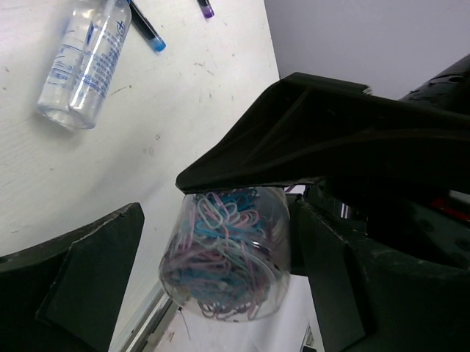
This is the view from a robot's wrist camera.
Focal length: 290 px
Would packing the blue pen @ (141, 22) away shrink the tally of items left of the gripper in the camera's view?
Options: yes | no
yes
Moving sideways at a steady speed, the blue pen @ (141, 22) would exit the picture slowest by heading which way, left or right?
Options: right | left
right
